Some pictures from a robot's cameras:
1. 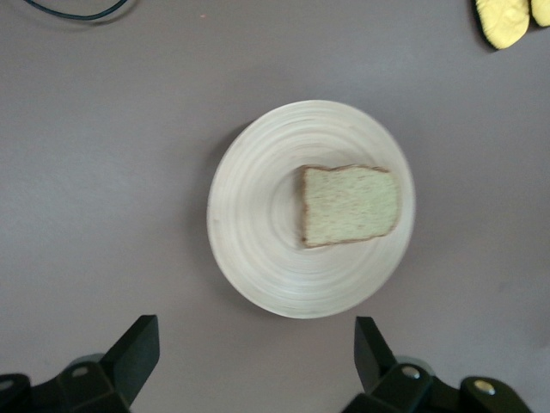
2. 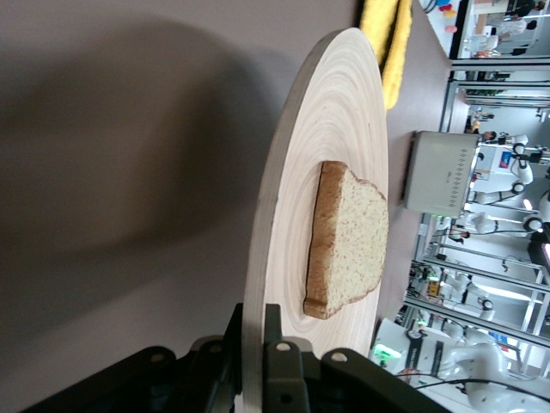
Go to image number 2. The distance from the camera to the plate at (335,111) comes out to 0.24 meters.
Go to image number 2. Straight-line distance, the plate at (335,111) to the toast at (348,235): 0.09 meters.
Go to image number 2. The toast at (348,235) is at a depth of 0.26 meters.
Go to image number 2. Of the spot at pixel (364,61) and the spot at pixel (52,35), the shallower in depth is the spot at pixel (52,35).
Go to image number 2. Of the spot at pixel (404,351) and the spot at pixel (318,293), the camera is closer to the spot at pixel (318,293).
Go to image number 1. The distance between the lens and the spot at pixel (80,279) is 0.42 meters.
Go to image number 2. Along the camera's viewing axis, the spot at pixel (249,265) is 0.13 meters out.
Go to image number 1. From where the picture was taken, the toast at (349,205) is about 0.48 meters away.
